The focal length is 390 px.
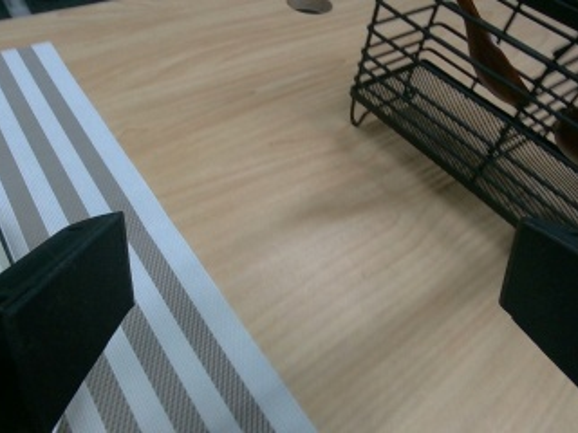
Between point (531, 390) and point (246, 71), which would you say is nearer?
point (531, 390)

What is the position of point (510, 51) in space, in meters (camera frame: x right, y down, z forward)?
(0.224, -0.168, 0.400)

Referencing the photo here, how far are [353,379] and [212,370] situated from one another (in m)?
0.07

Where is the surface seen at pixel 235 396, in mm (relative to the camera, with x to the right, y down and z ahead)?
(-24, 80, 173)

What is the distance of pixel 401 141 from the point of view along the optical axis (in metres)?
0.29

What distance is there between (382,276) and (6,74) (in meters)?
0.31

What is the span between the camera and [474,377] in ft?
0.62

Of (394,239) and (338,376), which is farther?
(394,239)

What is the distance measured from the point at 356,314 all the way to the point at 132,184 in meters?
0.15

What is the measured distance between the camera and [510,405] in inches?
7.27

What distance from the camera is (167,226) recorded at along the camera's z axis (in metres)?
0.22

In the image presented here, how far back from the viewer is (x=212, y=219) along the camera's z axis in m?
0.23

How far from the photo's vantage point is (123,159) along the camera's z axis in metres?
0.25

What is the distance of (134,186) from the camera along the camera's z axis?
9.39 inches

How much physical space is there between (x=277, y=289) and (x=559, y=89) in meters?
0.34

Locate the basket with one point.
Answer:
[510,116]

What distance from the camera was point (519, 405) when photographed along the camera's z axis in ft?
0.61

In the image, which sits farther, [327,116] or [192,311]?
[327,116]
